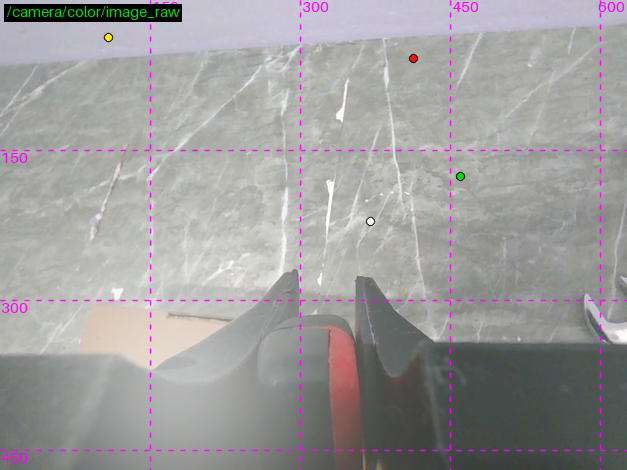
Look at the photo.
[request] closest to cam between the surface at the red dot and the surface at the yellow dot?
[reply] The surface at the red dot.
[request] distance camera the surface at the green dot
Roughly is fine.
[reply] Approximately 13 inches.
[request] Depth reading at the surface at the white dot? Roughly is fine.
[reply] Approximately 14 inches.
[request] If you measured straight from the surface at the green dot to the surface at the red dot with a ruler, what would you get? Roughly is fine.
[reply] Approximately 5 inches.
